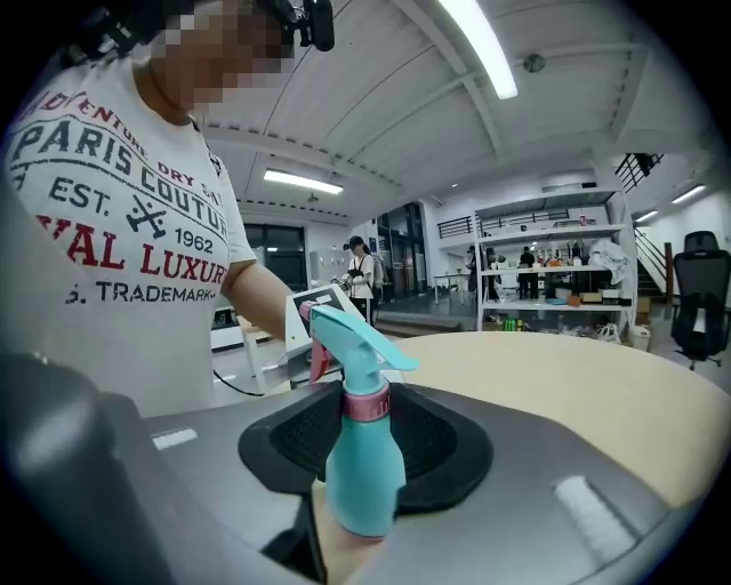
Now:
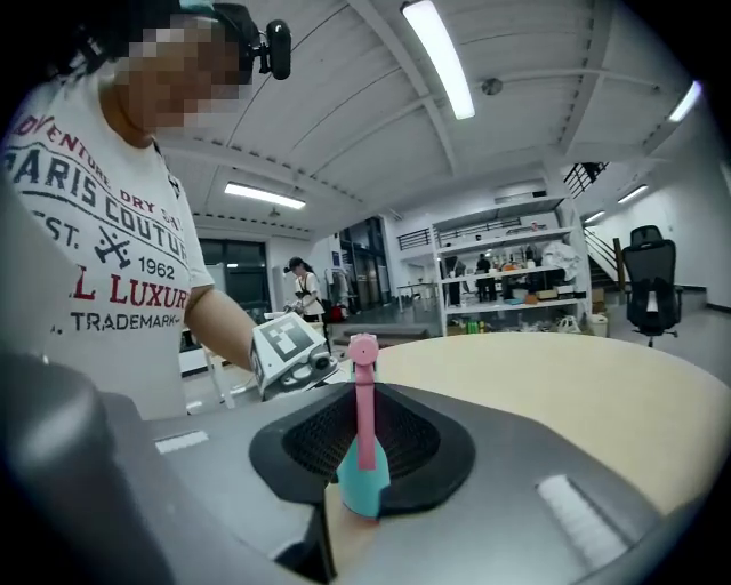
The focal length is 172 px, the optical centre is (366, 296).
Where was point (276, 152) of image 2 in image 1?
[313, 138]
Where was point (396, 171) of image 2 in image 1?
[437, 155]
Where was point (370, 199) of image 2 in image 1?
[409, 184]
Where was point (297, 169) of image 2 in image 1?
[334, 154]
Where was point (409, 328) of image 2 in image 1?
[443, 320]
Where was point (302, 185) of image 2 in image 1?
[339, 170]
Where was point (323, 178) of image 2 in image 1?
[361, 163]
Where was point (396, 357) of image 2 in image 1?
[423, 348]
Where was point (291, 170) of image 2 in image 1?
[329, 155]
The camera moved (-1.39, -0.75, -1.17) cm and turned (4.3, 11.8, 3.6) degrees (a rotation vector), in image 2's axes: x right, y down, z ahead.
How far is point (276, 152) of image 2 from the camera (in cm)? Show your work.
In image 1: (313, 138)
Lens distortion: too large to triangulate
Depth ≈ 163.7 cm
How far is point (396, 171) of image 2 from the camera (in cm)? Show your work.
In image 1: (437, 155)
Lens distortion: too large to triangulate
Depth ≈ 245.8 cm
